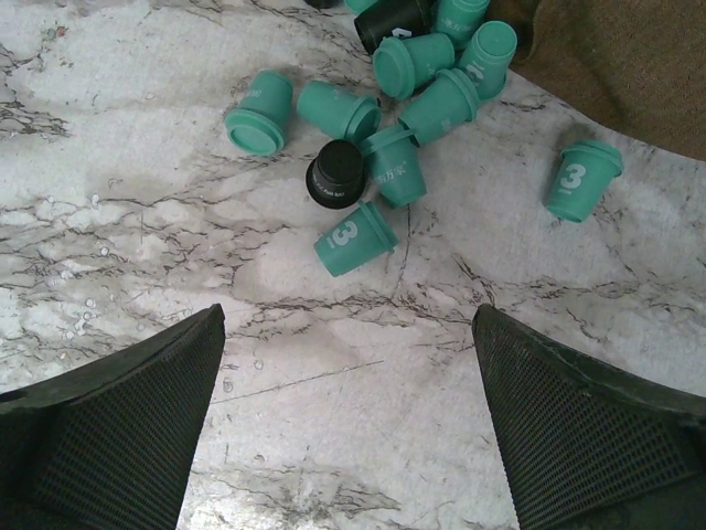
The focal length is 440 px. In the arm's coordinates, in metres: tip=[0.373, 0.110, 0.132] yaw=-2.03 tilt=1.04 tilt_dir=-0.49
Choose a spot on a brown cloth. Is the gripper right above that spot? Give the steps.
Brown cloth: pixel (623, 60)
Where the gripper would land: (338, 327)
Offset right in the picture ~ 0.150 m
Offset up in the picture ~ 0.138 m
Picture right, in the arm's axes = (cos(yaw), sin(yaw)) = (cos(-2.03), sin(-2.03)) = (-0.443, -0.896)
Picture up, in the arm's axes = (-sin(yaw), cos(yaw)) = (0.896, -0.443)
Move = offset right * picture right + offset up * picture up = 0.150 * (-0.443, -0.896) + 0.138 * (0.896, -0.443) = (0.057, -0.196) m
New position = tip + move = (0.373, 0.110) + (0.057, -0.196) = (0.430, -0.086) m
Length of the move = sqrt(0.057**2 + (-0.196)**2) = 0.204 m
Lined up (within 0.02 m)? 0.204 >= 0.02, so no
